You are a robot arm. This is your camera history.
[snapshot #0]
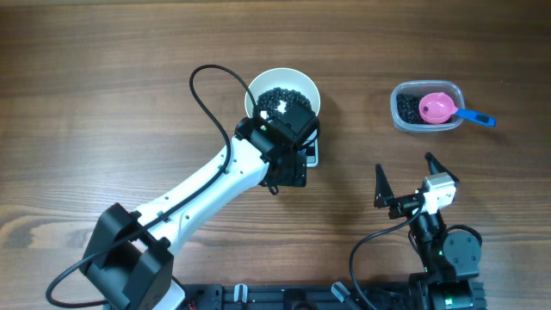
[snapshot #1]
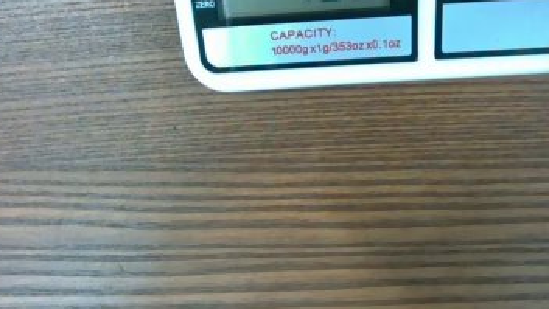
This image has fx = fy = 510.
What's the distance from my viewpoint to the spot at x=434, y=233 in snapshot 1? 188mm
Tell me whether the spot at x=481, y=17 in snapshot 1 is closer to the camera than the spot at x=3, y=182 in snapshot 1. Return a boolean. True
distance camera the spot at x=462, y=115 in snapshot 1 175mm
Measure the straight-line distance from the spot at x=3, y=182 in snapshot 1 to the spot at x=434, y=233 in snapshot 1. 166mm
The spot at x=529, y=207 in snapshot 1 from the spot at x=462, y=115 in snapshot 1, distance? 45mm
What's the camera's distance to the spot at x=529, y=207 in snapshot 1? 181mm
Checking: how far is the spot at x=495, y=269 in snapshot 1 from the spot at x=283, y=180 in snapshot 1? 90mm
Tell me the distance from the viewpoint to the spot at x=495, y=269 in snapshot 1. 189mm
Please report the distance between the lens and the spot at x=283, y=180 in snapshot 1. 190mm
